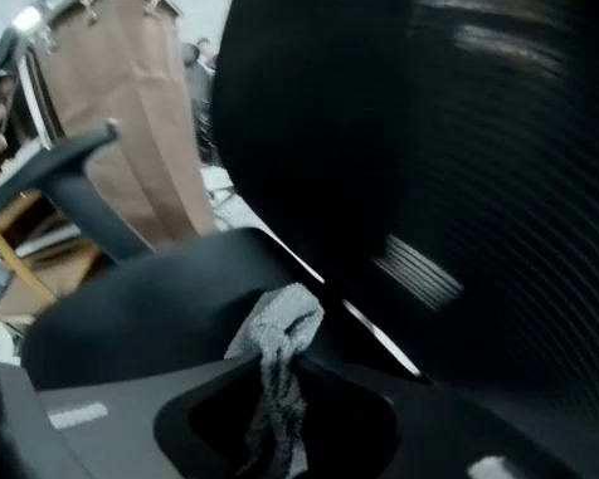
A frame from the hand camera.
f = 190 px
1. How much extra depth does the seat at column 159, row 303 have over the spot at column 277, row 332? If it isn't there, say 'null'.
around 7.5 cm
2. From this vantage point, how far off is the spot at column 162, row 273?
around 20.0 cm
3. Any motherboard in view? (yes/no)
no
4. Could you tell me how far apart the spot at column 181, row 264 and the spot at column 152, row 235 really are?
around 47.5 cm
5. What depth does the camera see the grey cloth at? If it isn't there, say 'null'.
around 9.9 cm
